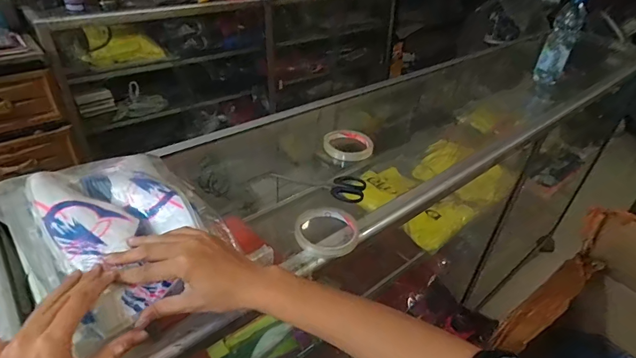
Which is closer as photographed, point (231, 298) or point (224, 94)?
point (231, 298)

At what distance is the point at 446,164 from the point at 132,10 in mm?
1469

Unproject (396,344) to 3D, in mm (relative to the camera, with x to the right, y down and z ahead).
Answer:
(75, 160, 376)

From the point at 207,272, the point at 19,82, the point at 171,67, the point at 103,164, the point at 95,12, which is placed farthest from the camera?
the point at 171,67

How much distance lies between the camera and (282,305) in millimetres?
383

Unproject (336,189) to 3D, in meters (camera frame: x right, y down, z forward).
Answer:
(0.029, 0.017, 0.618)

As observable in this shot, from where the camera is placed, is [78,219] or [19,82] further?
[19,82]

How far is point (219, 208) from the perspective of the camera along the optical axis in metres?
2.556

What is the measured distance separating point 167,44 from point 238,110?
53.4cm

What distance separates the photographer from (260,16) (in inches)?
76.94

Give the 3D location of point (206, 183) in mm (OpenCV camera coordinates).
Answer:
(-726, 29, 2527)

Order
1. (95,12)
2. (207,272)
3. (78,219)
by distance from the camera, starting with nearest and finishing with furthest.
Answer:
(207,272)
(78,219)
(95,12)

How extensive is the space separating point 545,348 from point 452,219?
1.635 ft

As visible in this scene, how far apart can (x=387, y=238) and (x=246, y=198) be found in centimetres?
167.1

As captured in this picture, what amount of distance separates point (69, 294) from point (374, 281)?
2.832 ft

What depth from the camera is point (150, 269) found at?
0.369 metres

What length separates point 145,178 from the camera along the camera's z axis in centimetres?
49.8

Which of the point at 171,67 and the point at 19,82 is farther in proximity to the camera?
the point at 171,67

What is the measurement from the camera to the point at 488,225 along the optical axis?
125.1 centimetres

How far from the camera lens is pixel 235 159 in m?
2.504

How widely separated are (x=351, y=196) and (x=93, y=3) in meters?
1.496

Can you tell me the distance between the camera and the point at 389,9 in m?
2.638

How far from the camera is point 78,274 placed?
1.214ft
